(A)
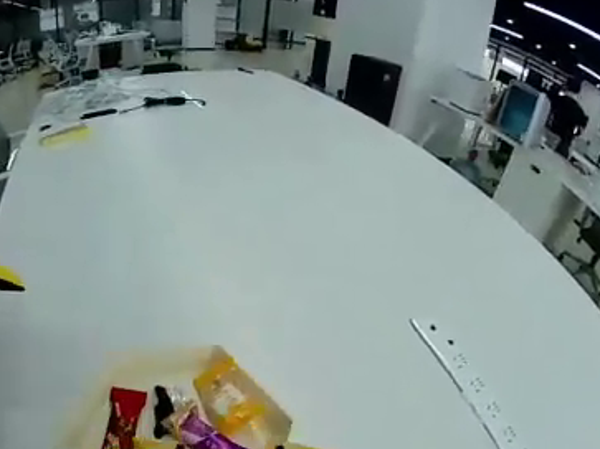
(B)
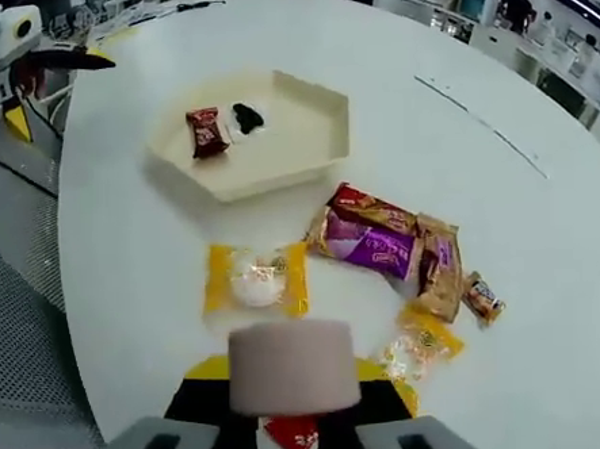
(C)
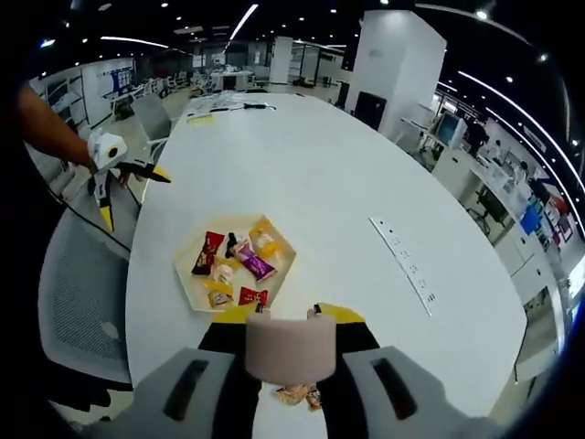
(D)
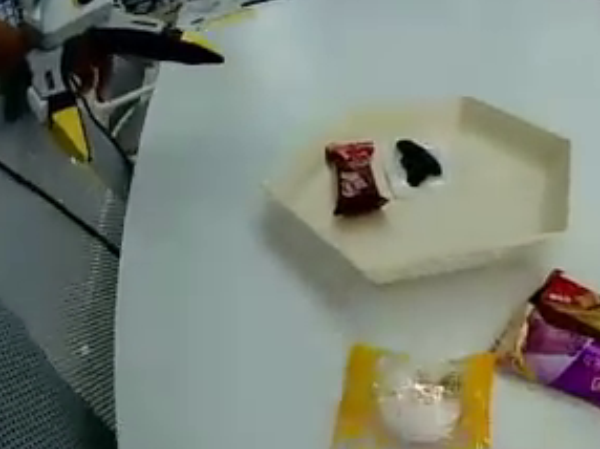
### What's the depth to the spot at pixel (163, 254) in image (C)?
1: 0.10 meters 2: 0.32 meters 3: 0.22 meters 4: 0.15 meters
2

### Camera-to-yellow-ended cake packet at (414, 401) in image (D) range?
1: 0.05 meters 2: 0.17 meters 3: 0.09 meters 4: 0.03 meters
2

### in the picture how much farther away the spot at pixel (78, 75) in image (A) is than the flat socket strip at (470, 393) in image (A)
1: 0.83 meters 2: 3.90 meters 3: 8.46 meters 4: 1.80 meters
2

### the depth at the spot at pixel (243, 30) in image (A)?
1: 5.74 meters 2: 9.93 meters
1

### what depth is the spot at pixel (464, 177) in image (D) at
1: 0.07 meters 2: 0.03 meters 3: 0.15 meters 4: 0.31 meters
4

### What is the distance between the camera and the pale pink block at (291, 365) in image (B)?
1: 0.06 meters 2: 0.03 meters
1

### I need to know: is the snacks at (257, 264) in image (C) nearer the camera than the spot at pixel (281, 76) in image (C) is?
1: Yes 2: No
1

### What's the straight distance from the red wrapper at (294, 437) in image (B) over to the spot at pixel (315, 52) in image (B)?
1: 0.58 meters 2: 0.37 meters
1

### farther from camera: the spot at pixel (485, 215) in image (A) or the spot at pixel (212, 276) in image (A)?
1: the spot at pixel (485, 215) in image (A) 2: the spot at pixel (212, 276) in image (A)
1

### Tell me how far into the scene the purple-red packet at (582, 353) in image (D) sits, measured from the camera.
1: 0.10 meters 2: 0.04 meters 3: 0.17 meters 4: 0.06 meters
3

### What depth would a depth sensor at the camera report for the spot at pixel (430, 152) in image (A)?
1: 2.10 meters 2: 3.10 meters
2

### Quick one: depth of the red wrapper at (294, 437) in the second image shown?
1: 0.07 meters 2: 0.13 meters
2

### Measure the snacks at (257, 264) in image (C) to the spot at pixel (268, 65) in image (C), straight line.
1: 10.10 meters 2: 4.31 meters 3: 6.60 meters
3

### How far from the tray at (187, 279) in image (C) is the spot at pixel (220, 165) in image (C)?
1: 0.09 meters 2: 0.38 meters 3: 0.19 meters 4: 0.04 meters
2

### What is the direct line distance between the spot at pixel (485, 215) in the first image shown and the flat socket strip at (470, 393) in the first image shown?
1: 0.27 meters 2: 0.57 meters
2

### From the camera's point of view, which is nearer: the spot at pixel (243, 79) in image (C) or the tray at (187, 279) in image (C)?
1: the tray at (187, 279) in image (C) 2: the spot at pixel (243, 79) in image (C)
1

